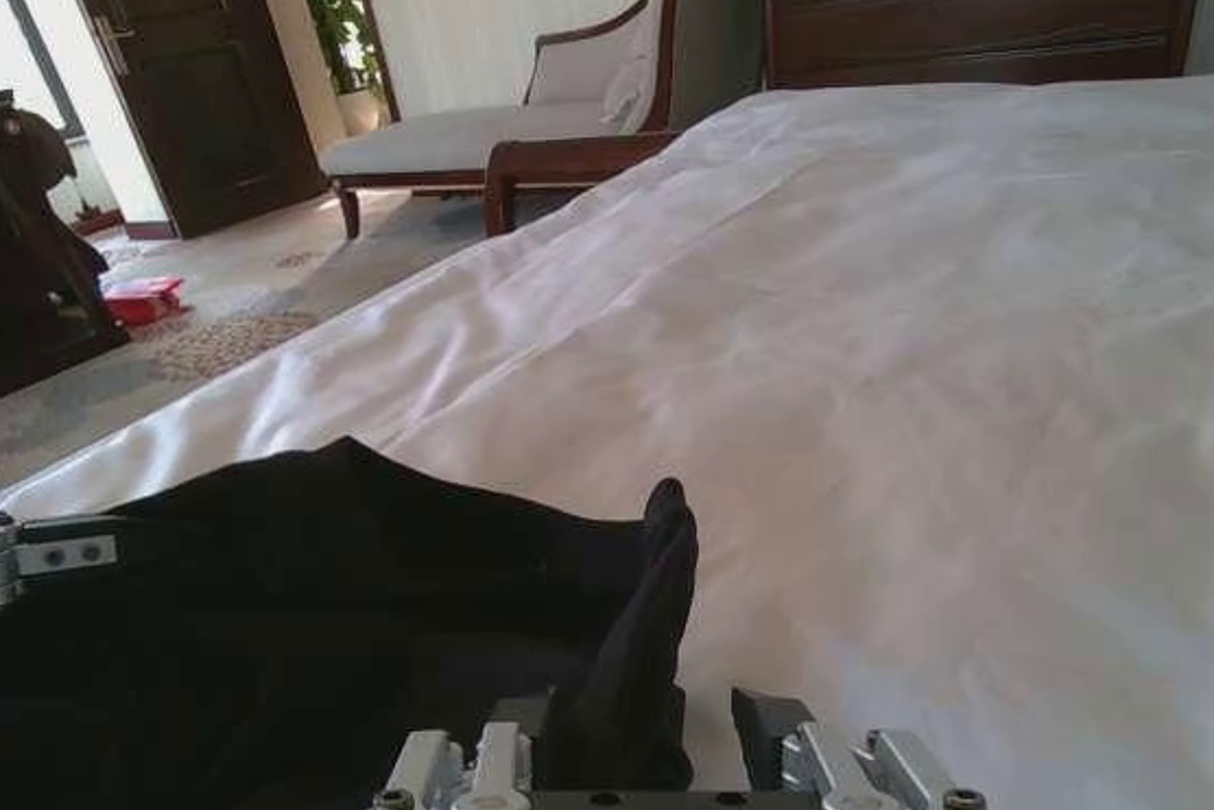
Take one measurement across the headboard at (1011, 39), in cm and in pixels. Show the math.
Physical size ≈ 111.4 cm
Opposite edges: (769, 39), (1186, 39)
Apparent size = 1186 - 769 = 417 px
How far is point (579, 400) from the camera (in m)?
0.510
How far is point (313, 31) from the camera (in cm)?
471.1
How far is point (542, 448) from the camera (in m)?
0.468
